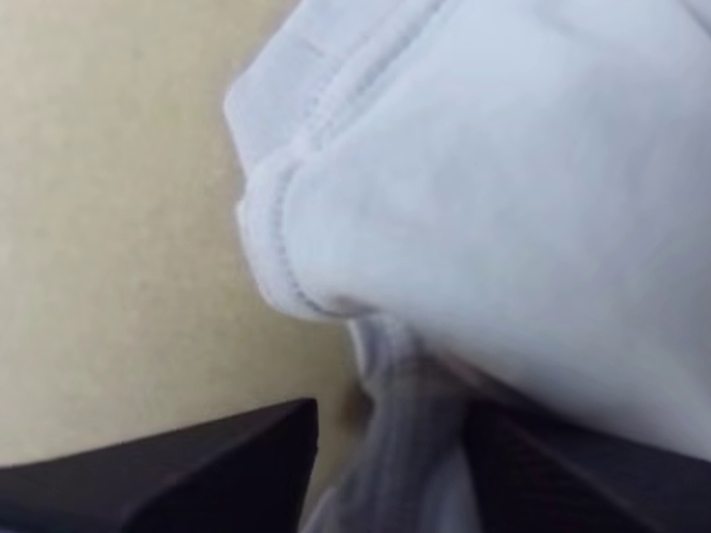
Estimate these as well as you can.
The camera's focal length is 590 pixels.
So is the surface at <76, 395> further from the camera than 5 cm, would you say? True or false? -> true
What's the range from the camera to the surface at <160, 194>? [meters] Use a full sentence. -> From the viewpoint of this photo, the surface at <160, 194> is 0.122 m away.
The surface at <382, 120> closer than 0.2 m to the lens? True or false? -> true
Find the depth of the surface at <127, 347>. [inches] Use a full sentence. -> The surface at <127, 347> appears at a camera distance of 4.6 in.
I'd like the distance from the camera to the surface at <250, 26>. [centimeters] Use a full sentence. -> The distance from the camera to the surface at <250, 26> is 12.9 cm.
